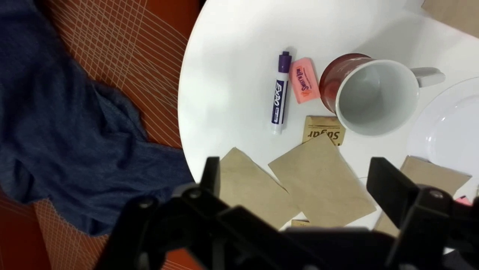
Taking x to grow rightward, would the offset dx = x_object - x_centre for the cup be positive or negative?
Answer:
Positive
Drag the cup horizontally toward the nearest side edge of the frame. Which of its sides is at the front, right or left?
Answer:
Right
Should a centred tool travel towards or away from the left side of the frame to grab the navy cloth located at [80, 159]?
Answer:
Towards
